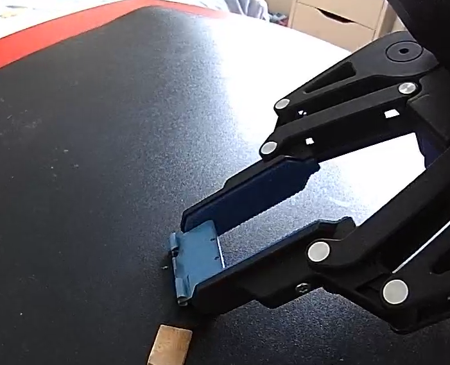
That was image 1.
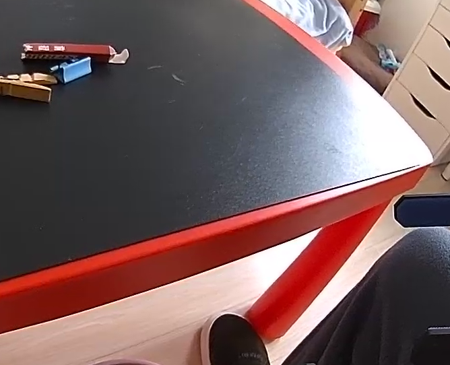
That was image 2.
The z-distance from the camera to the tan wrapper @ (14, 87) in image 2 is 28.5 cm.
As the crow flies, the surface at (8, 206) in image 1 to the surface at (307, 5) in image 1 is 152.5 cm.
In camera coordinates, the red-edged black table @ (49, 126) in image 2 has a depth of 27.9 cm.
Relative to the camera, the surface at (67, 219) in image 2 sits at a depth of 22.8 cm.
